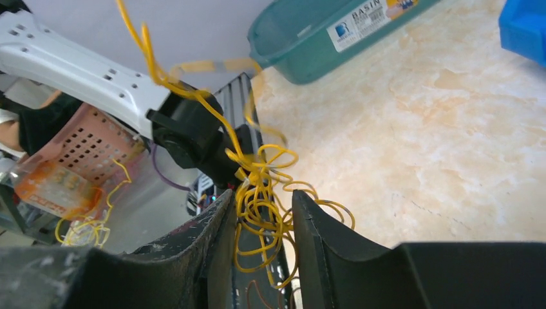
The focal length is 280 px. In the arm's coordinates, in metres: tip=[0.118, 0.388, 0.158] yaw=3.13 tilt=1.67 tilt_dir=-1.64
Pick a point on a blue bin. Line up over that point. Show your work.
Blue bin: pixel (522, 19)
Where the gripper would land: (362, 286)
Offset right in the image ≈ 0.200 m
Offset up in the image ≈ 0.149 m
Image right, in the arm's axes = (cos(yaw), sin(yaw)) = (cos(3.13), sin(3.13)) = (-1.000, 0.012)
Image up, in the arm's axes = (-sin(yaw), cos(yaw)) = (-0.012, -1.000)
Move = offset right × image right + offset up × image up = 0.200 × (-1.000, 0.012) + 0.149 × (-0.012, -1.000) = (-0.202, -0.147) m
Target = tip + move = (0.118, 0.388) + (-0.202, -0.147) = (-0.084, 0.241) m
Length of the move = √((-0.202)² + (-0.147)²) = 0.250 m
Lined up to begin with (within 0.02 m)? 0.250 ≥ 0.02, so no
